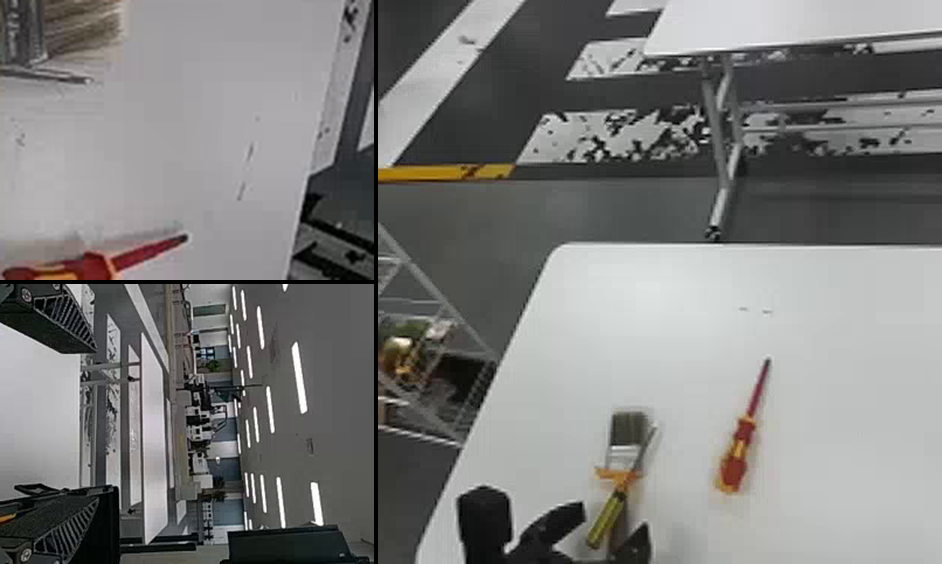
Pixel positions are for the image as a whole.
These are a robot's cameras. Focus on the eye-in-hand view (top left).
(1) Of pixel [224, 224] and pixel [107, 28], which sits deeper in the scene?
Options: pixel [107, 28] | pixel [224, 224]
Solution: pixel [224, 224]
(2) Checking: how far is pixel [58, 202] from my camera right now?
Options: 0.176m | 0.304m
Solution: 0.304m
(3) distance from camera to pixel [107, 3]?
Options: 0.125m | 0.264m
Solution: 0.264m
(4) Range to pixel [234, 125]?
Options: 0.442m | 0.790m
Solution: 0.442m
